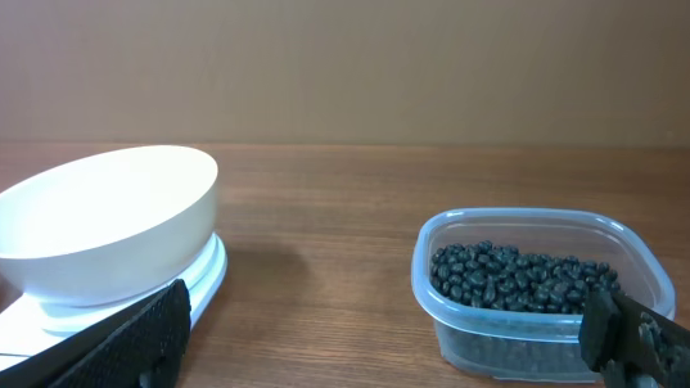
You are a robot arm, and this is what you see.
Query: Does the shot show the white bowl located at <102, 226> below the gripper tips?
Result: no
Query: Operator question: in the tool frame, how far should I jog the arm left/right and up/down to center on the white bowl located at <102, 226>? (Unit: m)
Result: left 0.264 metres, down 0.142 metres
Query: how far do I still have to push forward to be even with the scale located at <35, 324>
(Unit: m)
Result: 0.157 metres
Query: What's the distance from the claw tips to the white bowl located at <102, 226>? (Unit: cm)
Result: 38.3 centimetres
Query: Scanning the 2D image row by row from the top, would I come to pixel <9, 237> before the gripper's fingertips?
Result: yes
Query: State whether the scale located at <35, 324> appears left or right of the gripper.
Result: left
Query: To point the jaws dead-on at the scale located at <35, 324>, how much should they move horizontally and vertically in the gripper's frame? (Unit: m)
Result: left 0.271 metres, down 0.174 metres
